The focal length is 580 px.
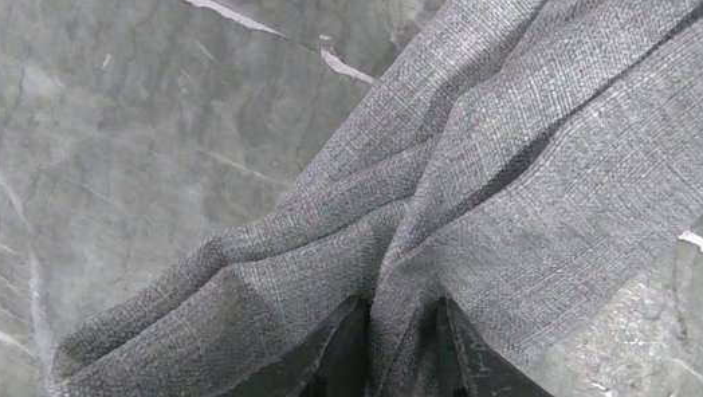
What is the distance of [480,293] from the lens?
0.138 metres

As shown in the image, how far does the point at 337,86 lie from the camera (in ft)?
0.515

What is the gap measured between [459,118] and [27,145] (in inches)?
4.70

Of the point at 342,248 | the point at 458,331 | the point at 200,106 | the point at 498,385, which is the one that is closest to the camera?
the point at 498,385

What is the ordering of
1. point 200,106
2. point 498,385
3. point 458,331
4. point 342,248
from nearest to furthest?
point 498,385 → point 458,331 → point 342,248 → point 200,106

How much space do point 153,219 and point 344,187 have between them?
0.191 ft

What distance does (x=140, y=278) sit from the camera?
0.169m

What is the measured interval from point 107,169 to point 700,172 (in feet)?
0.501

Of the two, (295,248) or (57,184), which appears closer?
(295,248)

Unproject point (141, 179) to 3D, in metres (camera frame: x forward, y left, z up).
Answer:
(0.167, 0.057, 0.005)

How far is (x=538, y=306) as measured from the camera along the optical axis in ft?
0.462

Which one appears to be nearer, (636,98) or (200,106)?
(636,98)

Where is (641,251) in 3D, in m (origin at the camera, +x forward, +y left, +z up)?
(0.137, -0.073, -0.013)

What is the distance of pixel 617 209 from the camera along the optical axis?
0.424 ft

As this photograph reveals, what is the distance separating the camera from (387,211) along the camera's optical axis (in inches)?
5.54

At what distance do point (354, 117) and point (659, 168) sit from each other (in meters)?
0.074

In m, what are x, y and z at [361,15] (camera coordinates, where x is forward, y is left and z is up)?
(0.155, -0.003, 0.047)

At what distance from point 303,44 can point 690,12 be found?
0.093 m

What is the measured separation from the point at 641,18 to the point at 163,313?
0.130m

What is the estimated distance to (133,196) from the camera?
0.167m

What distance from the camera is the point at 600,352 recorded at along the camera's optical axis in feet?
0.499

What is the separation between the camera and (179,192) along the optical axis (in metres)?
0.165
